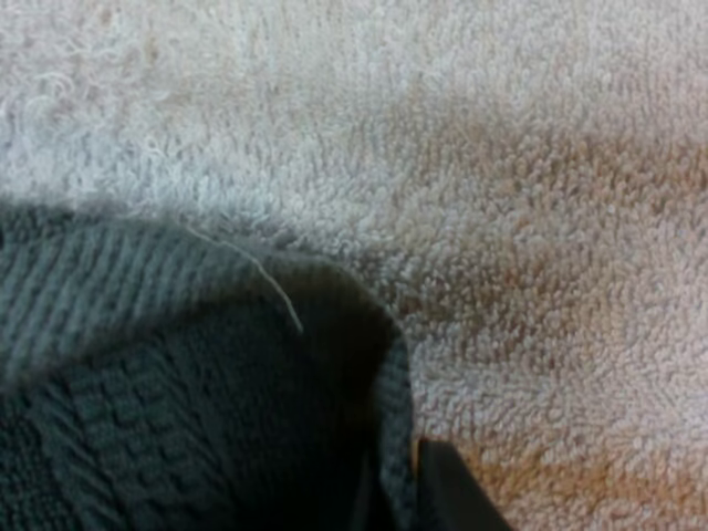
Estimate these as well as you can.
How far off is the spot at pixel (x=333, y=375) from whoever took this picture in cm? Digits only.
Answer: 12.4
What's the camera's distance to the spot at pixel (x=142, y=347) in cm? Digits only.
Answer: 11.1
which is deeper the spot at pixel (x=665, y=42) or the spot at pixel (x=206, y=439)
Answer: spot at pixel (x=665, y=42)
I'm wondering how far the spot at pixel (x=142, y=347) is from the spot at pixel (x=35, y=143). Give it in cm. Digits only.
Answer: 4.2
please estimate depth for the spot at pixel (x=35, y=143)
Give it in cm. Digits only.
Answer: 11.9
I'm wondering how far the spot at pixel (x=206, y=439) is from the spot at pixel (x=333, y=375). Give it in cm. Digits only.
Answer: 2.6
